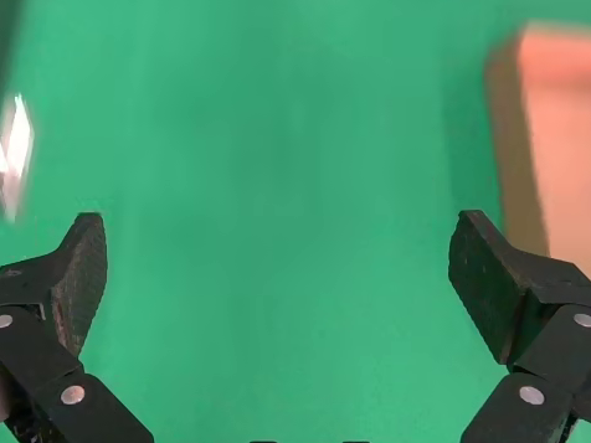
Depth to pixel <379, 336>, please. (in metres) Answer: About 0.378 metres.
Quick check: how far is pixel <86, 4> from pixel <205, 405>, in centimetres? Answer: About 30.0 centimetres.
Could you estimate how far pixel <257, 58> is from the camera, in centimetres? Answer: About 41.0 centimetres.
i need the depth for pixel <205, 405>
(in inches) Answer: About 13.3 inches.
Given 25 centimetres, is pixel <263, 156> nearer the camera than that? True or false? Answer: False.
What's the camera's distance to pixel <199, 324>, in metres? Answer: About 0.350 metres.
